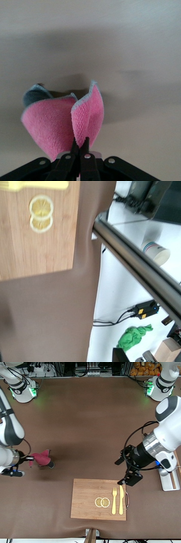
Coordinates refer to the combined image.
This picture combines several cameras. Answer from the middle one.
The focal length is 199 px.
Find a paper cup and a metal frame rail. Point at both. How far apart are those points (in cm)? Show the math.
Paper cup: at (155, 251), depth ≈ 65.9 cm
Metal frame rail: at (157, 282), depth ≈ 37.7 cm
Gap across the image ≈ 16.1 cm
Depth gap = 65.9 - 37.7 = 28.2 cm
Distance = sqrt(gap across the image^2 + depth gap^2) = sqrt(16.1^2 + 28.2^2) = 32.5 cm
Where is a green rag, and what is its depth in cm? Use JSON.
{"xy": [134, 336], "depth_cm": 110.4}
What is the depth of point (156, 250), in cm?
65.9
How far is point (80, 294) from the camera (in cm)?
75.0
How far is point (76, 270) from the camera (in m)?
0.663
